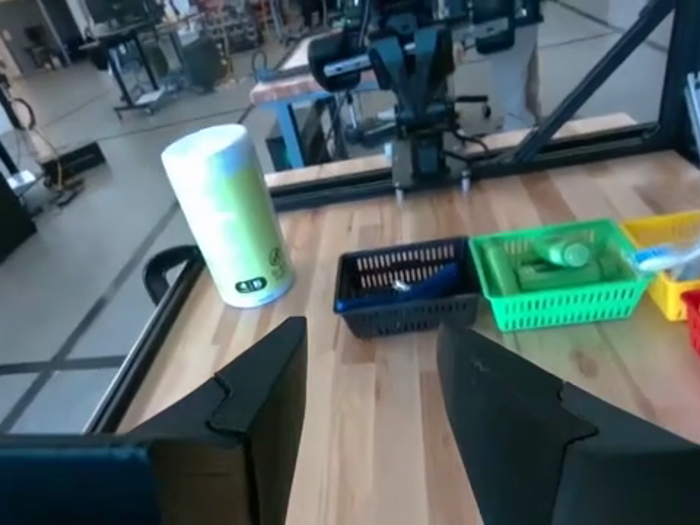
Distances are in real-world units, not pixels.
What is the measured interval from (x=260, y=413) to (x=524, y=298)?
440mm

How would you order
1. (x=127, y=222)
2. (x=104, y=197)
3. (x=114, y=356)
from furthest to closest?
(x=104, y=197) > (x=127, y=222) > (x=114, y=356)

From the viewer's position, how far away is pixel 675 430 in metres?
0.381

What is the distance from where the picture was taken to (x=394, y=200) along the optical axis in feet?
2.636

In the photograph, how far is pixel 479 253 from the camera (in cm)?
54.8

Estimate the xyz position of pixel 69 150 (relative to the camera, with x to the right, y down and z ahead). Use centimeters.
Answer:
(-262.2, -104.1, 428.5)

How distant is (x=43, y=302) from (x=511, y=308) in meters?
2.784

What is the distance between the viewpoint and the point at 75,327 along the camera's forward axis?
7.447 ft

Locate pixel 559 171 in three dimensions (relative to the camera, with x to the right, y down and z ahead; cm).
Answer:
(33.5, -14.6, 77.1)

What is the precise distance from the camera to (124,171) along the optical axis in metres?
4.158

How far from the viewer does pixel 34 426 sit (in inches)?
68.30

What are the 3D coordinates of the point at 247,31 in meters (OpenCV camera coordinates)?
(-1.087, -2.433, 4.930)

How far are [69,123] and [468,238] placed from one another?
5395 mm

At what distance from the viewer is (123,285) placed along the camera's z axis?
99.08 inches

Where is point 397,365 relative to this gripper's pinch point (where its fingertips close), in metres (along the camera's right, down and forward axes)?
(0.043, 0.088, 0.386)

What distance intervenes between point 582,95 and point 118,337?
6.824ft

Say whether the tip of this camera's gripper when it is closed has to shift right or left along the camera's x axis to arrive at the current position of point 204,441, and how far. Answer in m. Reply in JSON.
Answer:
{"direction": "left", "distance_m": 0.023}

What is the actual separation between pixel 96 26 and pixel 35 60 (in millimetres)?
685

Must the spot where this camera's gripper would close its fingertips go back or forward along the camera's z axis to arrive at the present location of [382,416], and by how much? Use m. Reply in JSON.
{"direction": "forward", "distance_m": 0.338}

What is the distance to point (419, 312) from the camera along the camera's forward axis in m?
0.502

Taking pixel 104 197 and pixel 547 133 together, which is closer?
pixel 547 133

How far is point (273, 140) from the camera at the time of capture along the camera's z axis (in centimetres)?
242.6

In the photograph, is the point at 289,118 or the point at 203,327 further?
the point at 289,118

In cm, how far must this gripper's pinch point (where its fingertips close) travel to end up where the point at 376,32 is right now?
40.9

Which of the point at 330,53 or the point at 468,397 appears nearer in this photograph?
the point at 468,397

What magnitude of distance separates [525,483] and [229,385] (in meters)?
0.046

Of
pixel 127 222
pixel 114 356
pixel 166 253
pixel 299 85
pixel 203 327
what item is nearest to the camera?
pixel 203 327
